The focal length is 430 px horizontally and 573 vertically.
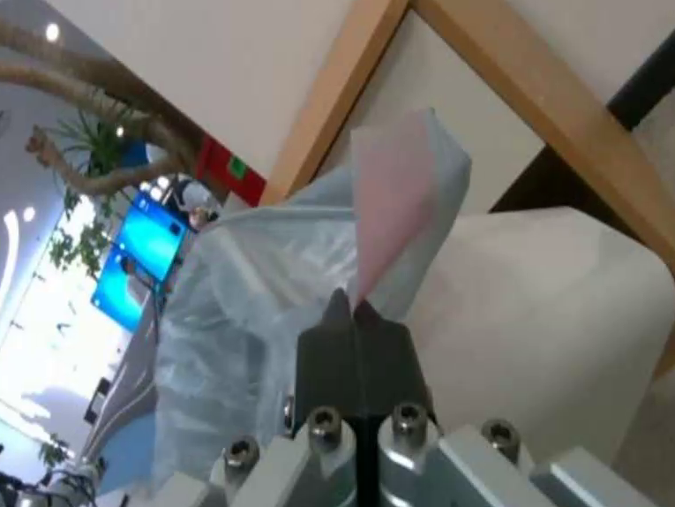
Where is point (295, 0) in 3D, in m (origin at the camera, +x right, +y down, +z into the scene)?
(-0.069, -0.301, 0.687)

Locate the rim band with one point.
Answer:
(390, 200)

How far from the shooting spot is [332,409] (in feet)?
0.326

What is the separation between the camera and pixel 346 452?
9.5 cm

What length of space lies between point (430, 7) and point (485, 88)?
73 mm

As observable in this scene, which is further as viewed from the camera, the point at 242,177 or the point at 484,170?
the point at 242,177

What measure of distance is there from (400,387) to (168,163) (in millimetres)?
1296

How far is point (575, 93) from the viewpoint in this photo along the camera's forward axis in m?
0.592

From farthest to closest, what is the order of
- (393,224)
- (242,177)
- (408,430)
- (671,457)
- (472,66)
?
(242,177) → (671,457) → (472,66) → (393,224) → (408,430)

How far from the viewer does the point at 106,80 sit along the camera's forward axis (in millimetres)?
1193

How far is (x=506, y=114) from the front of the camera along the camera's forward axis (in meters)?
0.393

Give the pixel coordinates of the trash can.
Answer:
(544,306)

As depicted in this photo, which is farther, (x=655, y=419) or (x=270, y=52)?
(x=270, y=52)

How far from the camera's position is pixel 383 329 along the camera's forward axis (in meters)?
0.136

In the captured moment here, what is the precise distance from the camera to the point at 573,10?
0.666 metres

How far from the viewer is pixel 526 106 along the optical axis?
1.289ft

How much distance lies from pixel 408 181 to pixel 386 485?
7.6 cm

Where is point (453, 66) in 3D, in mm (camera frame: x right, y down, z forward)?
(98, -119, 376)

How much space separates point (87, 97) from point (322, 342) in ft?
4.584
